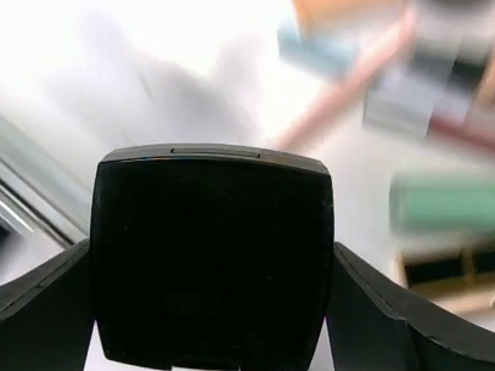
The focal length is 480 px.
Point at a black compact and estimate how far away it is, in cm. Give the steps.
Pixel: (212, 236)
Opposite edges: (90, 251), (331, 265)
Size in pixels = √((331 − 90)² + (265 − 251)²) = 241 px
Actual size ≈ 6.3 cm
Depth = focal length × actual size / size in pixels = 480 × 6.3 / 241 = 12.5 cm
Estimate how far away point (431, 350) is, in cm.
6.9
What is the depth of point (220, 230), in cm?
12.0
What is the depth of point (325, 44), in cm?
31.7
